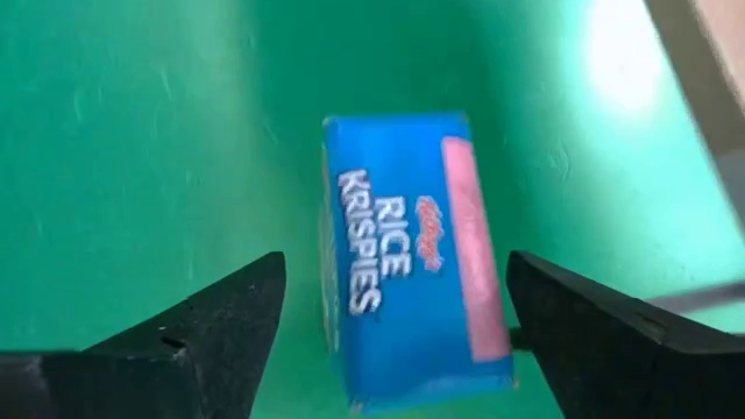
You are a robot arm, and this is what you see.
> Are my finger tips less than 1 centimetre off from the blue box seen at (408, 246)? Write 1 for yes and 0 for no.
0
